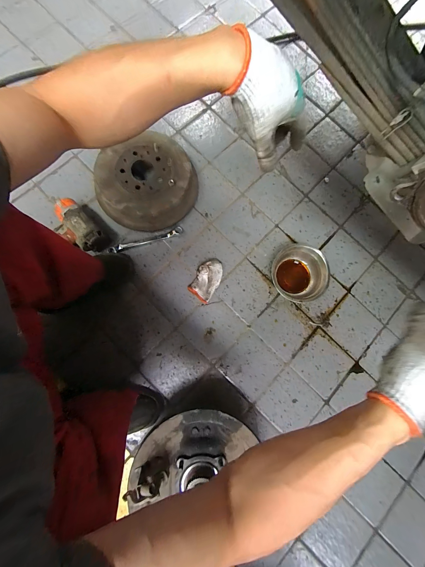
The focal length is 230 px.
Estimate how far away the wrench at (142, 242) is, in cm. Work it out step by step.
Opposite edges: (107, 252), (183, 229)
Actual span parallel to the image plane ~ 24.1 cm
Apparent span = sqrt((183 - 107)**2 + (252 - 229)**2) = 79 px
Distance from the camera = focal length * actual span / apparent span = 230 * 24.1 / 79 = 70.2 cm
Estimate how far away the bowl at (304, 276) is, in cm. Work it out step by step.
Opposite edges: (298, 243), (298, 303)
Actual span parallel to the image plane ~ 18.2 cm
Apparent span = 303 - 243 = 60 px
Distance from the camera = focal length * actual span / apparent span = 230 * 18.2 / 60 = 69.8 cm
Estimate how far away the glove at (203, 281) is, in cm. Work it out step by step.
Opposite edges: (217, 259), (197, 298)
Actual span parallel to the image plane ~ 13.0 cm
Apparent span = sqrt((217 - 197)**2 + (298 - 259)**2) = 44 px
Distance from the camera = focal length * actual span / apparent span = 230 * 13.0 / 44 = 68.0 cm
